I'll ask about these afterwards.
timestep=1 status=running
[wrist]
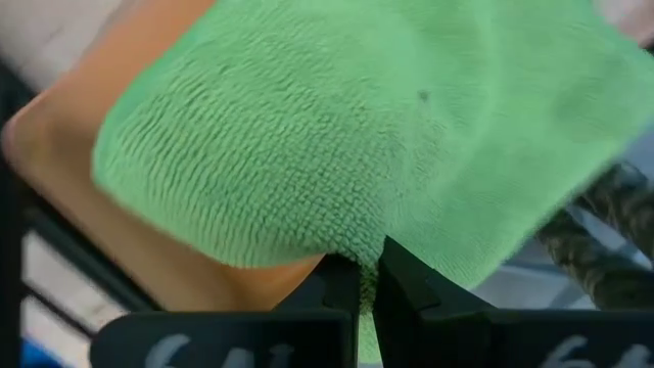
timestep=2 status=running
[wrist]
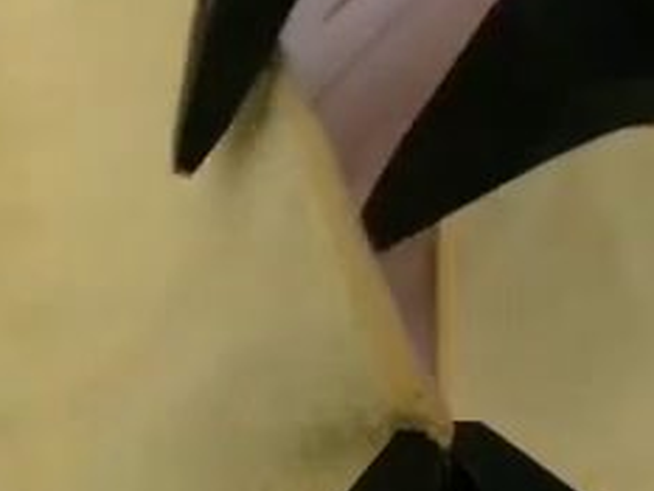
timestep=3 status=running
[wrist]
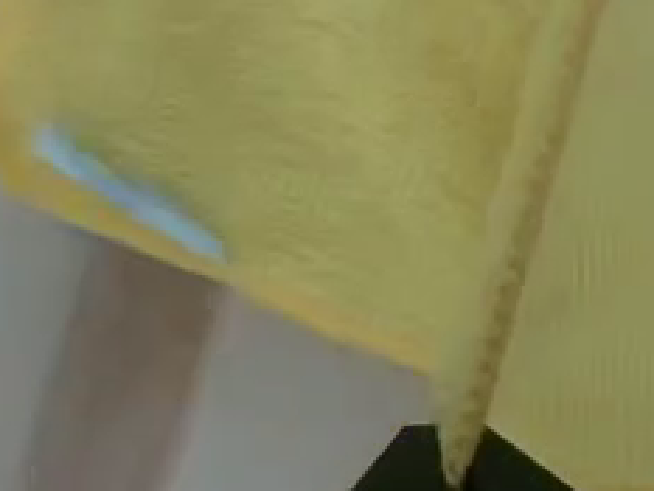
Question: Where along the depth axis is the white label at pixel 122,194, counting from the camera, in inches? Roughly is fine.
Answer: 6

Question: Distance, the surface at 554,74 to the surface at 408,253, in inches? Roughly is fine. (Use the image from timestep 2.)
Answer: 6

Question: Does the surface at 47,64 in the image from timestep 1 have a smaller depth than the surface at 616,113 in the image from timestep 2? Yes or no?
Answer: no

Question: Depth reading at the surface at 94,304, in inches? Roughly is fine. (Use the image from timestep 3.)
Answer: 6

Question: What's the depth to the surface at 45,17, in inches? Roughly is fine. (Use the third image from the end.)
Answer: 8

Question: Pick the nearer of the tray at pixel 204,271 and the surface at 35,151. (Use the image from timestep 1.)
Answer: surface at 35,151

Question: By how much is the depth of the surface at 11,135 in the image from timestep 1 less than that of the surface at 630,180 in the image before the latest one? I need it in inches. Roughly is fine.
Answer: 6

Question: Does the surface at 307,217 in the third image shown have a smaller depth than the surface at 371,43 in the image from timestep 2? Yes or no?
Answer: yes

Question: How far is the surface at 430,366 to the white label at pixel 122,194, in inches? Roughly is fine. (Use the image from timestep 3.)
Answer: 2

